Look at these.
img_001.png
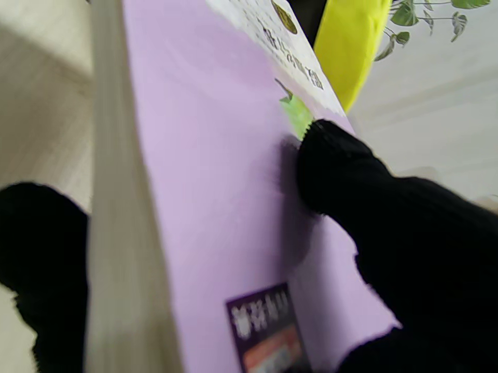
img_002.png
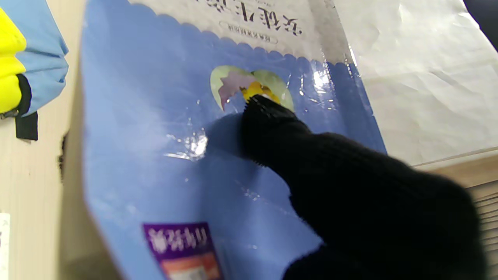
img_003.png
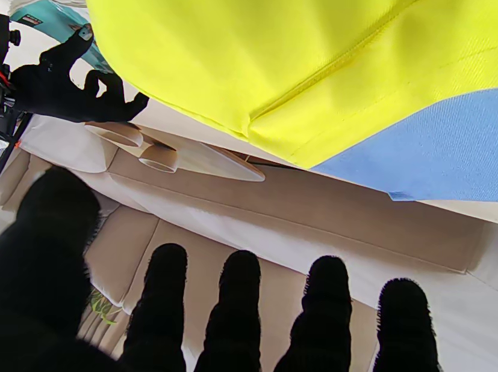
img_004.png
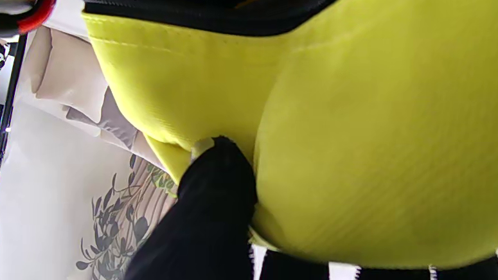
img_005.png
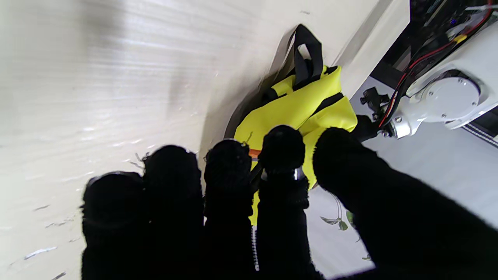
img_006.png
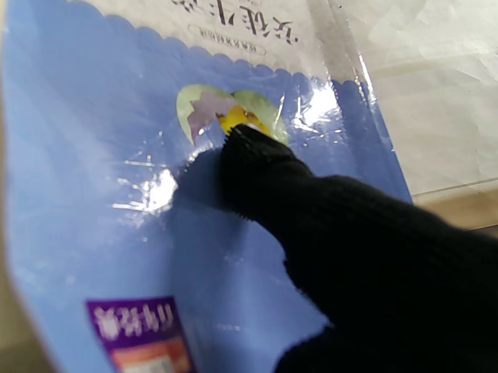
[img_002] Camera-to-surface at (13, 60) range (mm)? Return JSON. {"estimate_mm": 228}
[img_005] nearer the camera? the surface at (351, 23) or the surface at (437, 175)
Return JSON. {"estimate": "surface at (351, 23)"}
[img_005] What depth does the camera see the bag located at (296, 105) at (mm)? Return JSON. {"estimate_mm": 244}
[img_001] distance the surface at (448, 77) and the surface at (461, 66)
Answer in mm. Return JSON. {"estimate_mm": 40}
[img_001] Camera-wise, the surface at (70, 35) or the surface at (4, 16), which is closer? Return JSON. {"estimate": "surface at (4, 16)"}
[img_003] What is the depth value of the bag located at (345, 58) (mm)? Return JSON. {"estimate_mm": 183}
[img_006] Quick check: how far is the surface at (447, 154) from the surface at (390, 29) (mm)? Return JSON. {"estimate_mm": 254}
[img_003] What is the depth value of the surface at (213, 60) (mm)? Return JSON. {"estimate_mm": 202}
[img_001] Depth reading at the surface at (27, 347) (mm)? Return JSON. {"estimate_mm": 153}
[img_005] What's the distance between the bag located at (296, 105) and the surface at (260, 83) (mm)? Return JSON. {"estimate_mm": 51}
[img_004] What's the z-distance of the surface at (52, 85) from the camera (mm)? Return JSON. {"estimate_mm": 999}
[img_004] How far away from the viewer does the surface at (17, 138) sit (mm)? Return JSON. {"estimate_mm": 1025}
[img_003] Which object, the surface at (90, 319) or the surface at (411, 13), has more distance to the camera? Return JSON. {"estimate": "surface at (90, 319)"}
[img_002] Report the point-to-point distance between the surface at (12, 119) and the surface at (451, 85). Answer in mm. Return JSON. {"estimate_mm": 879}
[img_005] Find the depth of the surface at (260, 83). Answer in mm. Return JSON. {"estimate_mm": 257}
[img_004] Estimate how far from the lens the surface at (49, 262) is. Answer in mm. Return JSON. {"estimate_mm": 896}
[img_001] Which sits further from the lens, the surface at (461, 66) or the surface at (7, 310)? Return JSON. {"estimate": "surface at (461, 66)"}
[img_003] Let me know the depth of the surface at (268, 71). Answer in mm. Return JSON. {"estimate_mm": 207}
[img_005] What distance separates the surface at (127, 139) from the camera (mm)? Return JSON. {"estimate_mm": 164}
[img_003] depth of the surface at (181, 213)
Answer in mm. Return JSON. {"estimate_mm": 736}
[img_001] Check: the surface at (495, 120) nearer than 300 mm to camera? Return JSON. {"estimate": false}
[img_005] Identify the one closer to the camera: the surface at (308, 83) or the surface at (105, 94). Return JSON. {"estimate": "surface at (105, 94)"}
